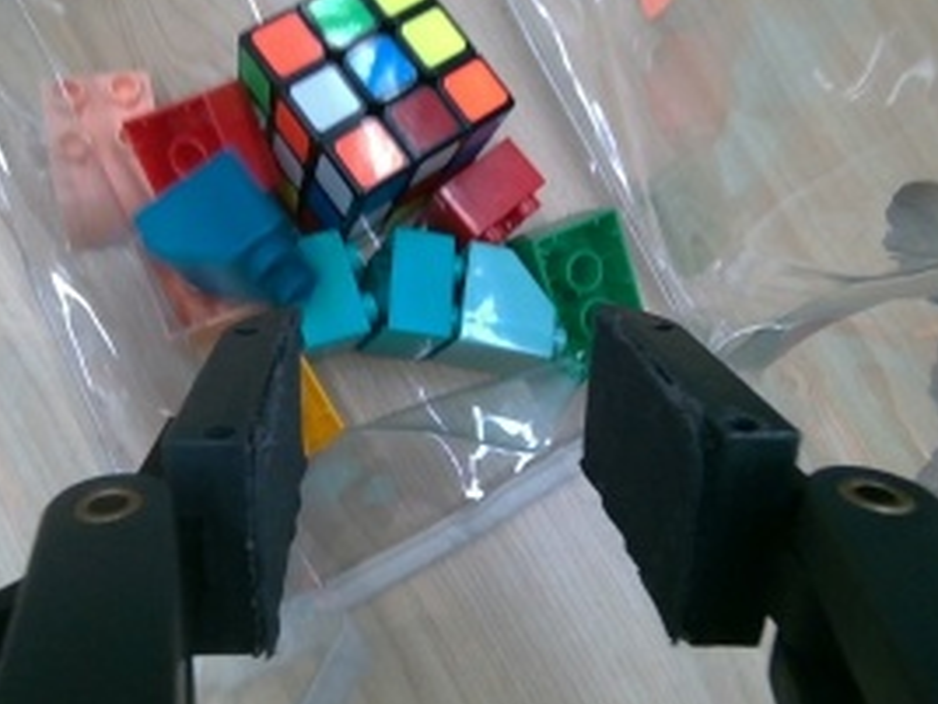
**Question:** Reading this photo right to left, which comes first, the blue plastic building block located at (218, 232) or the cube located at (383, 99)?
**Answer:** the cube

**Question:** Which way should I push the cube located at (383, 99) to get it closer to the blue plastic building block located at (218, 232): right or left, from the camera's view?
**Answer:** left

